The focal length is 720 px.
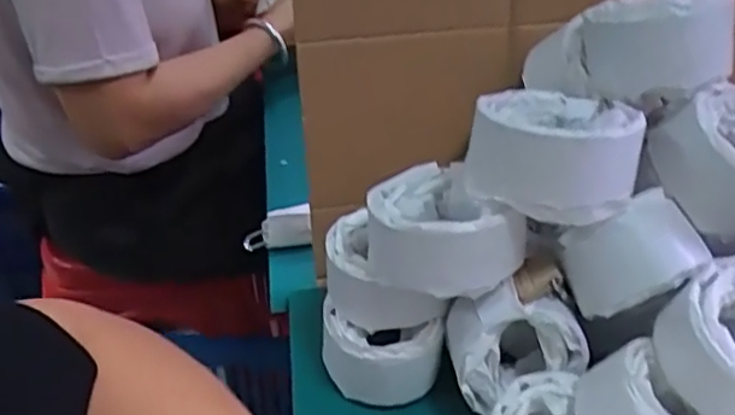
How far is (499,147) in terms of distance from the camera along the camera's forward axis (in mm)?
414

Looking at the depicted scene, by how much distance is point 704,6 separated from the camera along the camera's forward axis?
0.436 m

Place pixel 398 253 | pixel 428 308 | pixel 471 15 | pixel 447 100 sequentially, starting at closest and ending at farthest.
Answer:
pixel 398 253 < pixel 428 308 < pixel 471 15 < pixel 447 100

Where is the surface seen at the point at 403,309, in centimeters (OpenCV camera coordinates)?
(2.4, 7.0, 49.9)

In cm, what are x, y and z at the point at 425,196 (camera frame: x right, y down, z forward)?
(3.9, -0.8, 48.1)

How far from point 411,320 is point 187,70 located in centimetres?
42.6

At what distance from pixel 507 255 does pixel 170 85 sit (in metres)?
0.457

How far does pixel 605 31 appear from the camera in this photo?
45.4 centimetres

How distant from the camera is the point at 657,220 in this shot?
1.456 ft

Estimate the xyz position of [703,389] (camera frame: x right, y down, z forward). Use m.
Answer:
(0.181, 0.098, 0.392)

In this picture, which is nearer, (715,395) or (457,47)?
(715,395)

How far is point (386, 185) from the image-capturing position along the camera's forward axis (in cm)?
47.4

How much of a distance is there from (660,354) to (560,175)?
4.63 inches

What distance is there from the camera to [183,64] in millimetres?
790

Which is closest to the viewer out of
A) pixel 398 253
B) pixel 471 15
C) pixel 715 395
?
pixel 715 395

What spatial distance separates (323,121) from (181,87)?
0.581 feet

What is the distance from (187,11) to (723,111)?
0.823 meters

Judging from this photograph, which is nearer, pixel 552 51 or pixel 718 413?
pixel 718 413

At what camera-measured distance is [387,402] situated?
20.16 inches

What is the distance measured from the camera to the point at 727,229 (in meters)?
0.472

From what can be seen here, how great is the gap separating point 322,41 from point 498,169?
0.655 ft

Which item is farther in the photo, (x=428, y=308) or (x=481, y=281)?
(x=428, y=308)

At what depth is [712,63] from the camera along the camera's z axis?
44.9 cm
